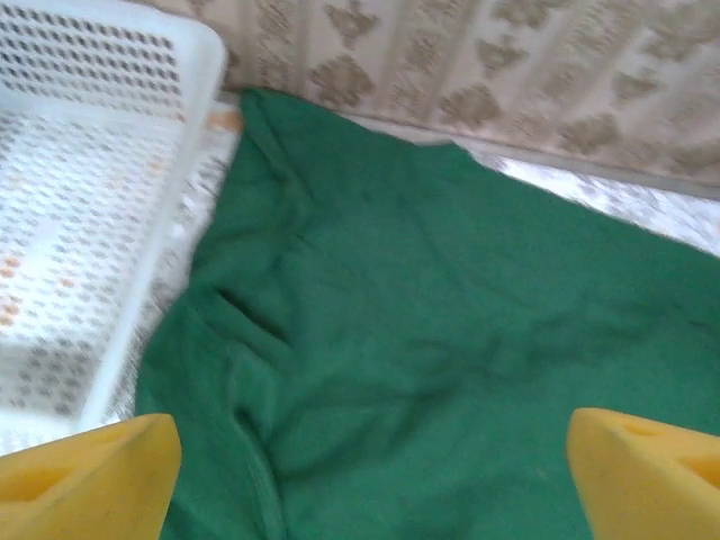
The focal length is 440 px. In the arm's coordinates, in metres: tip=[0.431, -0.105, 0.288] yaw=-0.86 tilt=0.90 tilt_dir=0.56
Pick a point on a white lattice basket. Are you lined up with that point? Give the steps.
White lattice basket: at (108, 83)
Going straight down, the gripper lands at: (303, 460)
Gap right in the image ≈ -0.198 m
Gap up in the image ≈ 0.317 m
Image right, in the arm's axes = (cos(yaw), sin(yaw)) = (cos(-0.86), sin(-0.86)) = (0.652, -0.758)
Image up, in the arm's axes = (-sin(yaw), cos(yaw)) = (0.758, 0.652)
Move = gap right · image right + gap up · image up = -0.198 · (0.652, -0.758) + 0.317 · (0.758, 0.652) = (0.111, 0.357) m
Target = tip + move = (0.431, -0.105) + (0.111, 0.357) = (0.542, 0.252) m
Distance to move = √(0.111² + 0.357²) = 0.374 m
Lined up (within 0.02 m)? 0.374 ≥ 0.02, so no
